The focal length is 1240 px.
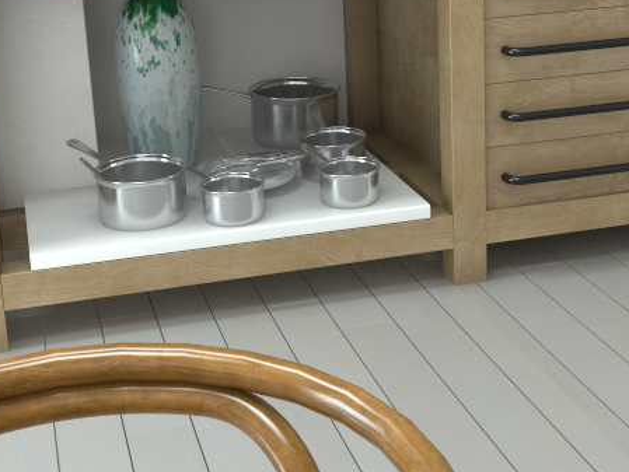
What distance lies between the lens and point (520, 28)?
2920 mm

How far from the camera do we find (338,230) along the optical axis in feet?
9.71

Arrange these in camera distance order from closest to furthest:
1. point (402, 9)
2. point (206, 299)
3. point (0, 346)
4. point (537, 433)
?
point (537, 433) < point (0, 346) < point (206, 299) < point (402, 9)

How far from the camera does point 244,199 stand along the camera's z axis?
9.48 ft

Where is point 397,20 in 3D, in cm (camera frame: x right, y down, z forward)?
(24, -62, 353)

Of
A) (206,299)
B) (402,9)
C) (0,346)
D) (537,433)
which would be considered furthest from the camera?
(402,9)

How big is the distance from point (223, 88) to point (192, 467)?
5.02 feet

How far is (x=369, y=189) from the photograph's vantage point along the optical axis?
2989mm

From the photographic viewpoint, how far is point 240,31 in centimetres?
371

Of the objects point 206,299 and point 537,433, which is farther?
point 206,299

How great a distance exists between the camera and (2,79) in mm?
3147

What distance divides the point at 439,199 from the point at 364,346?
544 millimetres

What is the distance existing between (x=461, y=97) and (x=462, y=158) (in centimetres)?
15

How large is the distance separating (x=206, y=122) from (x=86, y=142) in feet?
1.95

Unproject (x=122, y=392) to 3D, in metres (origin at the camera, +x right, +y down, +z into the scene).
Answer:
(-0.16, 0.13, 1.05)

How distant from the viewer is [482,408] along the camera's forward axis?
247cm

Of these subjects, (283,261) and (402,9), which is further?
(402,9)

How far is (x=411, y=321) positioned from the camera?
2889 mm

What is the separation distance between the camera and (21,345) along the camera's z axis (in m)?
2.88

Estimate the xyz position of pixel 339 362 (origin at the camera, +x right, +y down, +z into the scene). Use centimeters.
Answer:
(5, 27, 270)

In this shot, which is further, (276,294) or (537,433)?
(276,294)

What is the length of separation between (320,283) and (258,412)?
2.11m

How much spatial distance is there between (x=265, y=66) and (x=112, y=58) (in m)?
0.46
